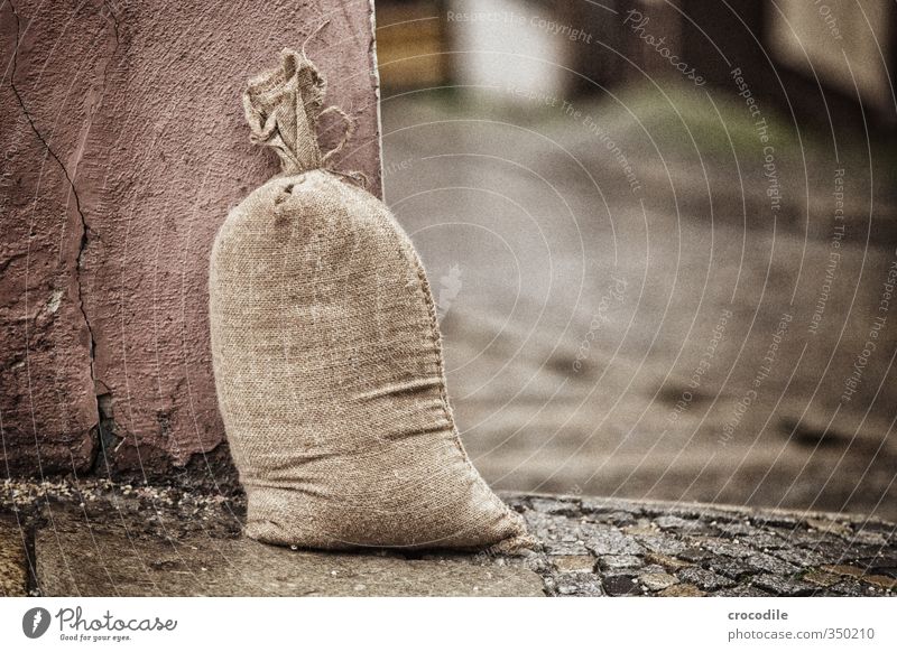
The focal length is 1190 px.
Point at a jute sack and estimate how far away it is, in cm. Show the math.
Pixel: (334, 356)
Endpoints: (253, 81), (391, 545)
Size in pixels = √((391 - 253)² + (545 - 81)²) = 484 px
Actual size ≈ 57.0 cm
Depth = focal length · actual size / size in pixels = 1190 · 57.0 / 484 = 140.1 cm
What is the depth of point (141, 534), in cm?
144.6
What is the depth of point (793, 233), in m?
1.829
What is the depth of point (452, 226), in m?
1.782
